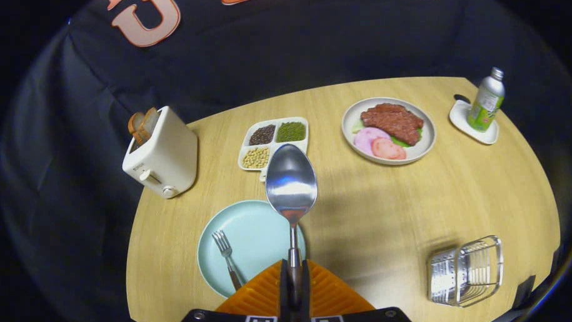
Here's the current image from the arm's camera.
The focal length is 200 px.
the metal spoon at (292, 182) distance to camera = 0.15 m
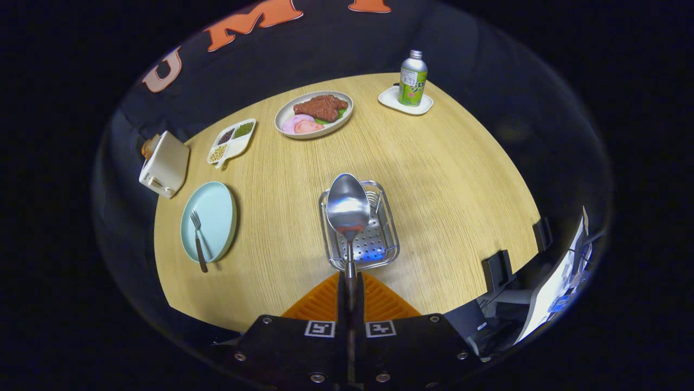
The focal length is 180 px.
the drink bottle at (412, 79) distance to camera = 0.29 m
